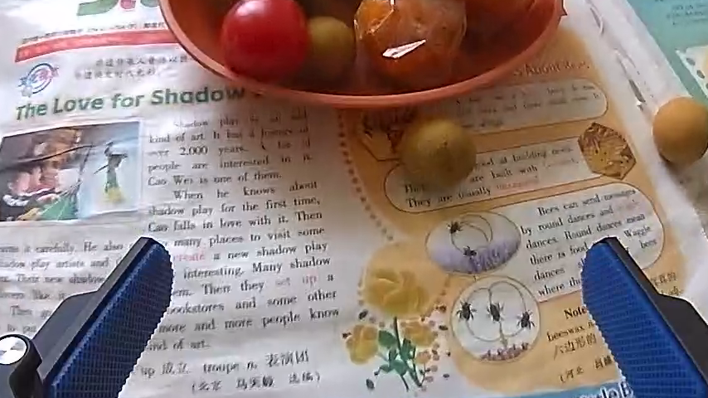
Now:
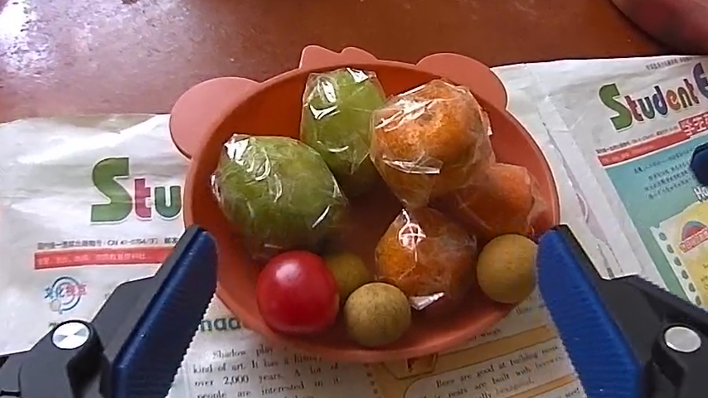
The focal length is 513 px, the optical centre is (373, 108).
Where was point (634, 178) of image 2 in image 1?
[654, 5]
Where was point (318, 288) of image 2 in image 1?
[279, 18]
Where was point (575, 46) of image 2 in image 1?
out of view
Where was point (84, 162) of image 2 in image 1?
out of view
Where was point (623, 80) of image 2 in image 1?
out of view
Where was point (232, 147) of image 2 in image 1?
out of view
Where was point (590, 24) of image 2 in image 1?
out of view
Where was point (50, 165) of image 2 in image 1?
out of view
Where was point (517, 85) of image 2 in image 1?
out of view
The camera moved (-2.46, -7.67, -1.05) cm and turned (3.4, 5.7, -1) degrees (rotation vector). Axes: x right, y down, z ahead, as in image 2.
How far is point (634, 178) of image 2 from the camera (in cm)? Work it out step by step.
In image 1: (654, 5)
Lens distortion: too large to triangulate
Depth by eye ≈ 26.2 cm
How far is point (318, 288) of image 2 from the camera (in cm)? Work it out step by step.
In image 1: (279, 18)
Lens distortion: too large to triangulate
Depth by eye ≈ 15.8 cm
